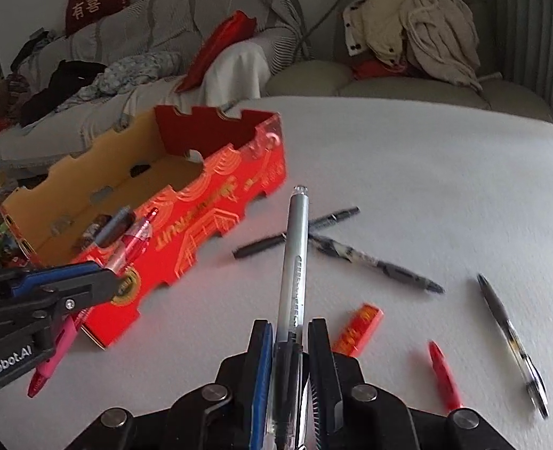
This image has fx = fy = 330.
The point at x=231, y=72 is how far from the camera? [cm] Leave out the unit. 104.8
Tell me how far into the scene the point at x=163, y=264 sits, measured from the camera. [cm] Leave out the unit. 27.5
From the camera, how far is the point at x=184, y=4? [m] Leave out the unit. 1.494
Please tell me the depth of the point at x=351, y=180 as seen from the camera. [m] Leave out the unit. 0.395
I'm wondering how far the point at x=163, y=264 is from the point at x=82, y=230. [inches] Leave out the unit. 7.7
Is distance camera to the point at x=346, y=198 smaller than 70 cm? yes
